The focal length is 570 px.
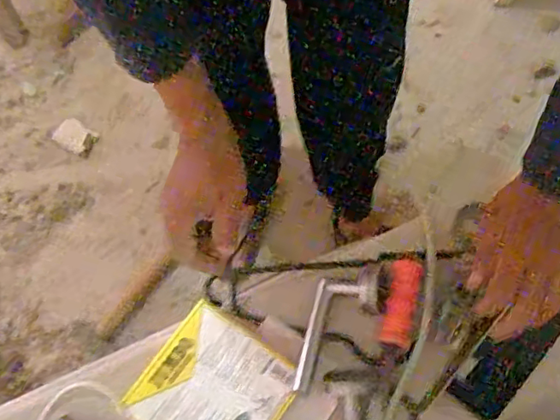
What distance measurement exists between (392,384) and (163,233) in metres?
0.683

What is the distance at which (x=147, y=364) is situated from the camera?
56.1 centimetres

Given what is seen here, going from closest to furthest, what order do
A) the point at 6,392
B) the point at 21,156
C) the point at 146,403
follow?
the point at 146,403 → the point at 6,392 → the point at 21,156

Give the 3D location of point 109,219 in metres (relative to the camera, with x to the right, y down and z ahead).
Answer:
(-0.330, 0.022, 1.148)

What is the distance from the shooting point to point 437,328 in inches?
21.82

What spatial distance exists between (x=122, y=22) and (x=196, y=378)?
0.328 metres

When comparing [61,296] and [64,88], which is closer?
[61,296]

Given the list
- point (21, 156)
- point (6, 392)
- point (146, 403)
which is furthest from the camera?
point (21, 156)

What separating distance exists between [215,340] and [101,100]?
31.36 inches

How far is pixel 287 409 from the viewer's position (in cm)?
54.1

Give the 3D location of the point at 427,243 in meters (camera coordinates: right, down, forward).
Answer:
(0.156, 0.036, 0.588)

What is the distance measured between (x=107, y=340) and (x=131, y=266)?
5.70 inches

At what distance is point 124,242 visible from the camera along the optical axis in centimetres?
112.6

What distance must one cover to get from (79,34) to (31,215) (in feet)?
1.299

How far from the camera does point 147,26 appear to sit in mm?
524

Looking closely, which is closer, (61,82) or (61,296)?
(61,296)

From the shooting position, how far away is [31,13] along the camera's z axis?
1.271 m

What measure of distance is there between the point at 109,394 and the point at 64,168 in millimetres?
733

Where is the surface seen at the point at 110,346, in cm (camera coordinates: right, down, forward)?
(-30.8, 25.3, 105.2)

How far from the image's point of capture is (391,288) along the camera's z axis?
0.578 meters

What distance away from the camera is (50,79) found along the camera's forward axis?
1244 millimetres

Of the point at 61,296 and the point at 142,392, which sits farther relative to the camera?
the point at 61,296

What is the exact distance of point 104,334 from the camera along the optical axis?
1.062 meters
